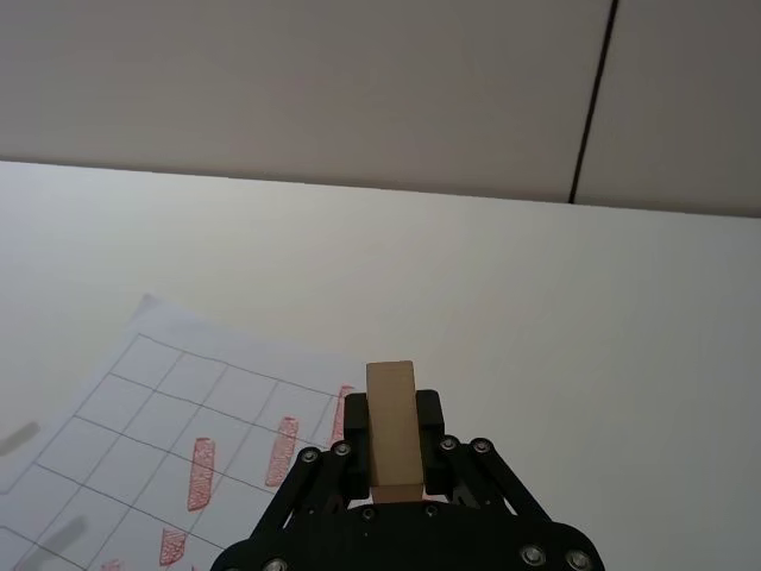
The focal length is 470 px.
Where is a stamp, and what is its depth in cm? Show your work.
Pixel: (392, 430)
Opposite edges: (370, 433), (418, 430)
Size in the image = sqrt((418 - 370)^2 + (433 - 430)^2) = 48 px
Actual size: about 1.7 cm
Distance = focal length * actual size / size in the image = 470 * 1.7 / 48 = 16.6 cm
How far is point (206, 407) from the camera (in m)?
0.297
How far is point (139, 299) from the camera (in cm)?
36.4
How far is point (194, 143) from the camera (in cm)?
45.9
